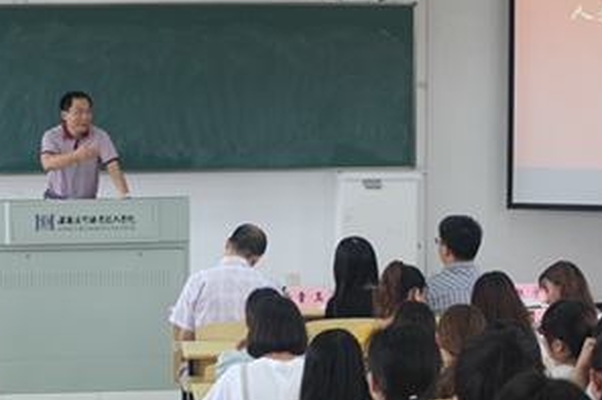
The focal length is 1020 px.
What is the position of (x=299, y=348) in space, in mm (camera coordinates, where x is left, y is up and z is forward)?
(5, -484, 3349)

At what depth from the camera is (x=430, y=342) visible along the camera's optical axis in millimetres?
2501

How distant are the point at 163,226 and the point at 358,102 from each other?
95.4 inches

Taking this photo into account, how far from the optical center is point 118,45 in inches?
276

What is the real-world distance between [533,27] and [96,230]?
146 inches

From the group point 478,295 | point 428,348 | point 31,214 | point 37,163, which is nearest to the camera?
point 428,348

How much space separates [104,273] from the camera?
5264 millimetres

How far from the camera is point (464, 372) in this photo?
7.18 ft

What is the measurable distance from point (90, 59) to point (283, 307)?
413 centimetres

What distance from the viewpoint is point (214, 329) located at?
4348 millimetres

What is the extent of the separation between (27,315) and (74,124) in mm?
1201

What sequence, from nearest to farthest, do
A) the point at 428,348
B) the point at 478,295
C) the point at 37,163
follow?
1. the point at 428,348
2. the point at 478,295
3. the point at 37,163

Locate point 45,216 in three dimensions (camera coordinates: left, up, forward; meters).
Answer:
(1.30, -0.08, 5.15)

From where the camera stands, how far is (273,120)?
7217mm

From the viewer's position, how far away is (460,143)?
7.65 meters

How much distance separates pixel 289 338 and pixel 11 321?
2.38 meters

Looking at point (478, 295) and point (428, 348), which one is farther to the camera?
point (478, 295)

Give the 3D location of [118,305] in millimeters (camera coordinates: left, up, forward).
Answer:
(946, -549, 5281)

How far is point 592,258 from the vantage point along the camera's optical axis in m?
7.86

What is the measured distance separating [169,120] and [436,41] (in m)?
2.04

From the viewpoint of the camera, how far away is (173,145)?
23.5 ft

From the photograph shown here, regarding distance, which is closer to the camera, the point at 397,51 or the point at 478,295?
the point at 478,295

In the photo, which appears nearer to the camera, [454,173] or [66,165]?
[66,165]
